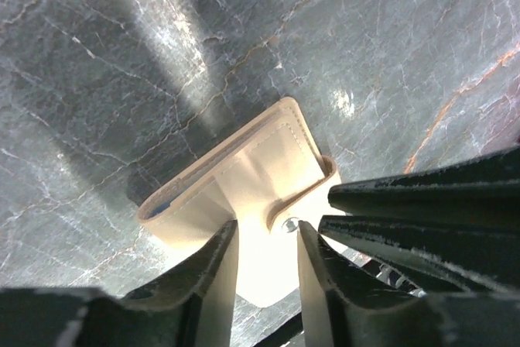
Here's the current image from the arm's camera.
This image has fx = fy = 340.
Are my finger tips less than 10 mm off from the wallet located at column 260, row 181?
no
